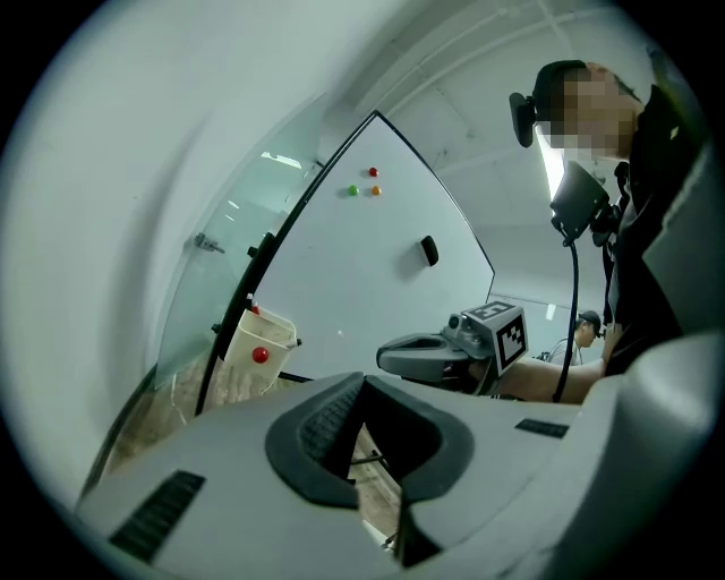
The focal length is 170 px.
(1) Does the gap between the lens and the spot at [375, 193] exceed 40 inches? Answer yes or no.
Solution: no
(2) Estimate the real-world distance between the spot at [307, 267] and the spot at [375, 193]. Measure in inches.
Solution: 12.0
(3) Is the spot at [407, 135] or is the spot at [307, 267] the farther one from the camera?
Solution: spot at [407, 135]
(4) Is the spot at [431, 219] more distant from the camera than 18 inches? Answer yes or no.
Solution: yes
